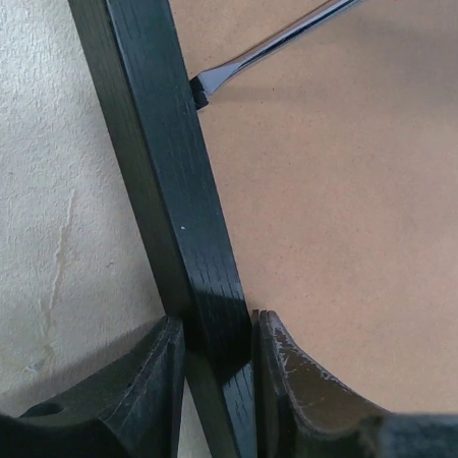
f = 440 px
What's the remaining forward stroke to the brown backing board at (437, 204), in centimeters? Round it. Don't use digits. Eight centimetres.
Which way must you shift to be aligned with the brown backing board at (437, 204): left or right? Right.
